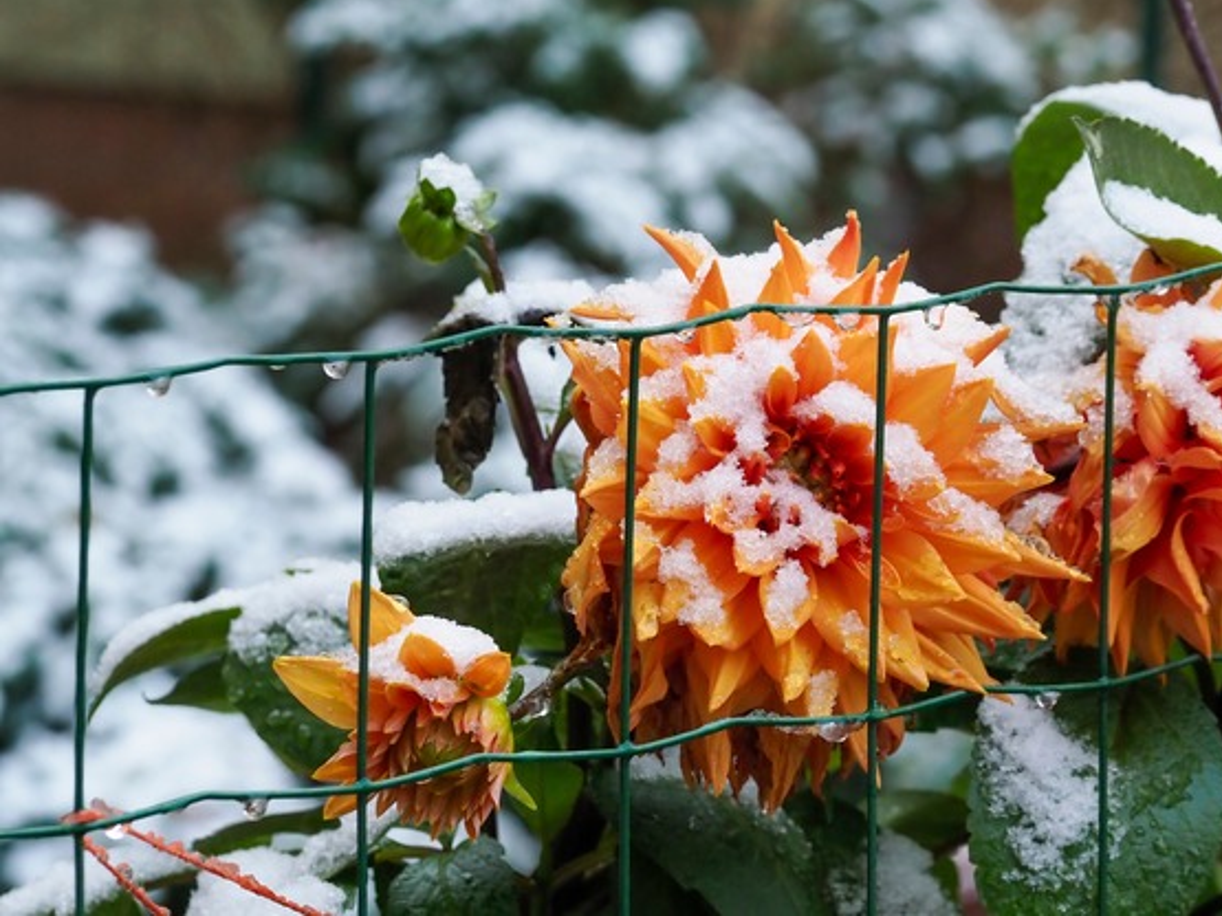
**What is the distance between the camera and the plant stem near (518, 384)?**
81.1 cm

